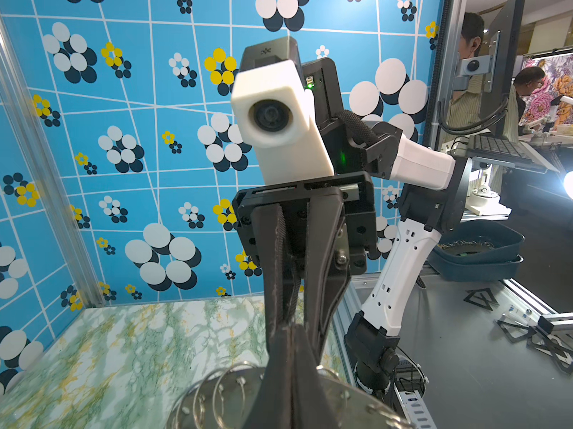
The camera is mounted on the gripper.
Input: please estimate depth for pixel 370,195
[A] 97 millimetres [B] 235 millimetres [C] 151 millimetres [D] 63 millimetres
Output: [C]
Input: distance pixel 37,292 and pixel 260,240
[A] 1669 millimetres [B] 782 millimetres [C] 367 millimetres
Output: [B]
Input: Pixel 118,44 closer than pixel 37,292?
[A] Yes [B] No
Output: [A]
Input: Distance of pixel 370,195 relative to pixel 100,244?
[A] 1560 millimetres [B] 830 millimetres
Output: [B]
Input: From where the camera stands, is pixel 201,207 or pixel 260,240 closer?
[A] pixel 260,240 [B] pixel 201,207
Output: [A]
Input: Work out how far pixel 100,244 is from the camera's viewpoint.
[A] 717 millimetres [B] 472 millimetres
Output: [A]
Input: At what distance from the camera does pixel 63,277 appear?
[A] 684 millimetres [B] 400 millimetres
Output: [A]
